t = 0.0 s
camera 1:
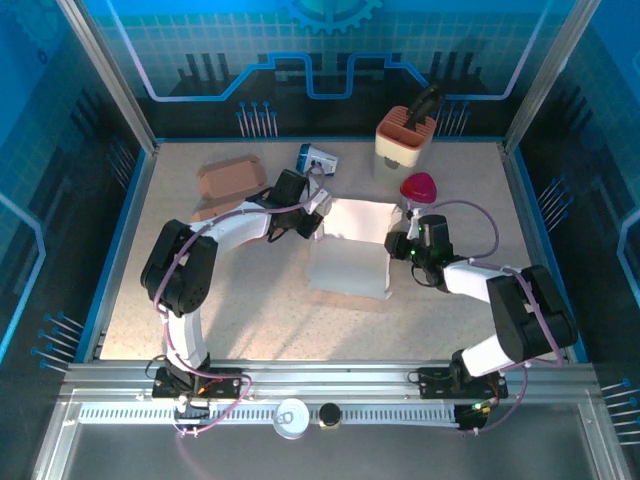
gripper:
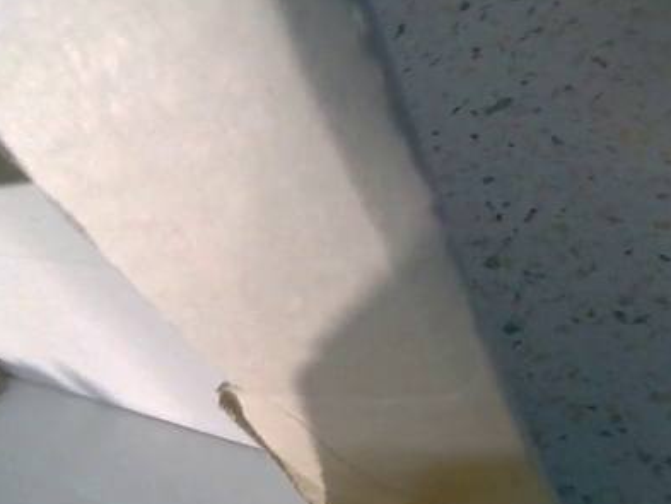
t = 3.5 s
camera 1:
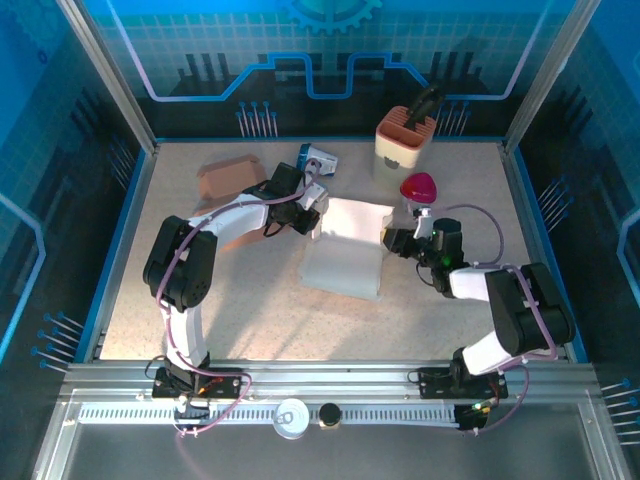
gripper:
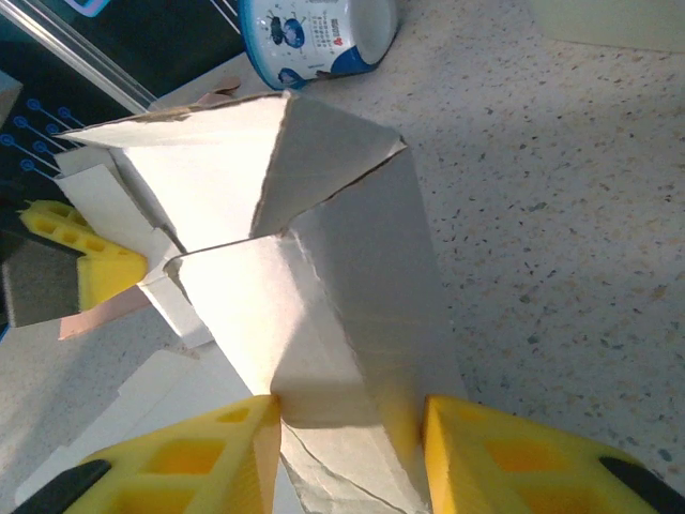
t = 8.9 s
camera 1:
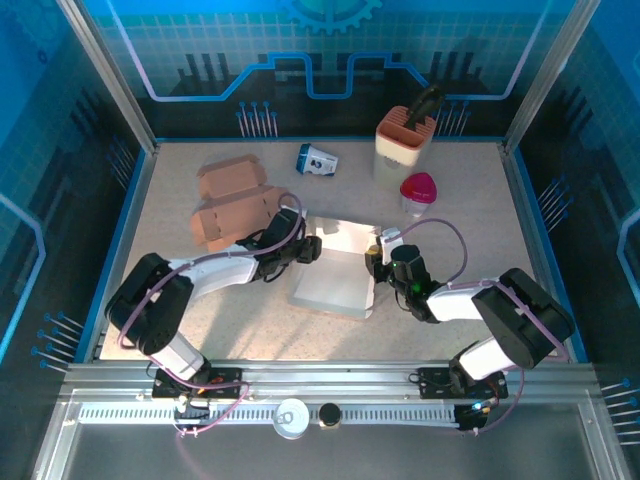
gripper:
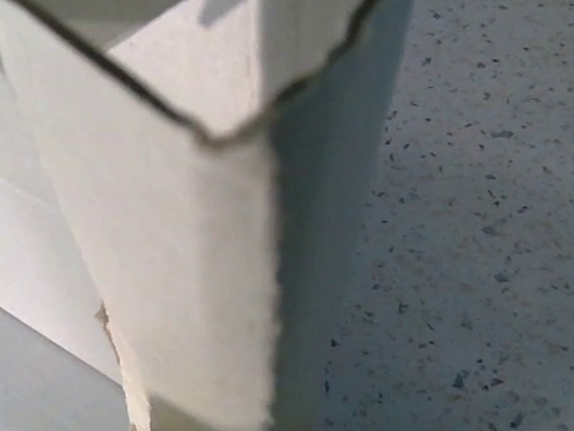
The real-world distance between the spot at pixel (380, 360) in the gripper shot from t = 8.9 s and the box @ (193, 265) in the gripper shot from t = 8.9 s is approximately 12cm.
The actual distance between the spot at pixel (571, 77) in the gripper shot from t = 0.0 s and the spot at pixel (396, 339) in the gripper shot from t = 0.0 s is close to 13cm.
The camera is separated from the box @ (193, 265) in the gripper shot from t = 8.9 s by 5cm.
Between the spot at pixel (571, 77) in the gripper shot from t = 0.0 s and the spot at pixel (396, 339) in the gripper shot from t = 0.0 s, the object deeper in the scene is the spot at pixel (571, 77) in the gripper shot from t = 0.0 s.
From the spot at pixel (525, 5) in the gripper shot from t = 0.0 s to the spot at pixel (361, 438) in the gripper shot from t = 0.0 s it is 15cm.
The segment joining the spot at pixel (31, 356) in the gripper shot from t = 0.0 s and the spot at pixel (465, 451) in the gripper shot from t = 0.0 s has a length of 16cm.
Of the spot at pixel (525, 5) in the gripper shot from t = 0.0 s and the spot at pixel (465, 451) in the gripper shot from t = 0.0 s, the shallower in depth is the spot at pixel (465, 451) in the gripper shot from t = 0.0 s.
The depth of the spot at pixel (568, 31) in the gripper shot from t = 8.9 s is 25cm.
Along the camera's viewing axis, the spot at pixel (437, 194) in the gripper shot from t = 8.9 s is 19cm out.
